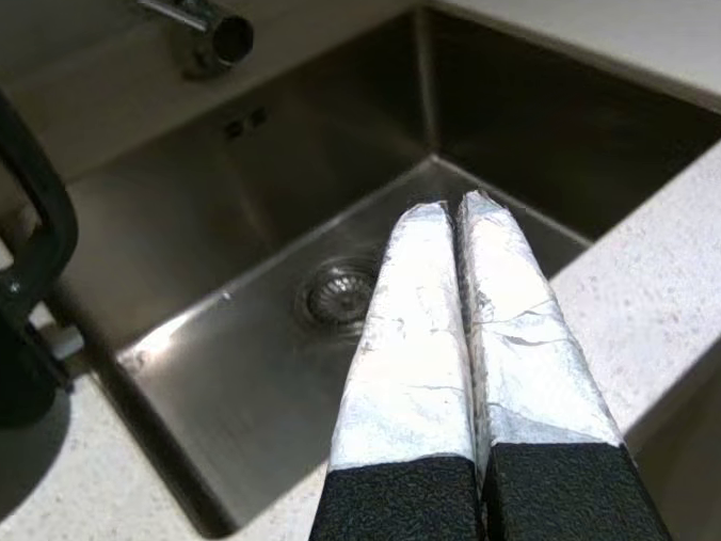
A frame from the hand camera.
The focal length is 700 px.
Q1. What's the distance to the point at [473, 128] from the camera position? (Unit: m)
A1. 0.813 m

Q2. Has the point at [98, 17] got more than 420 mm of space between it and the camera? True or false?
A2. true

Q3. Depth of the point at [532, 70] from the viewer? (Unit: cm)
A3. 68.9 cm

